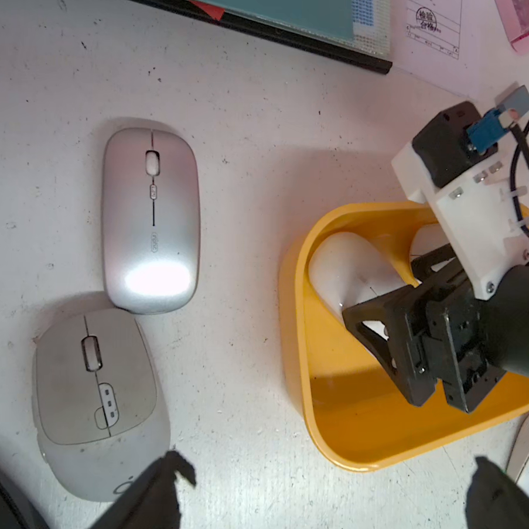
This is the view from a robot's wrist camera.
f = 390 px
distance from the grey mouse at (150, 180) to the white mouse at (99, 400) is roughly 12.2 centimeters
The longest side of the grey mouse at (150, 180) is approximately 10.9 centimeters.
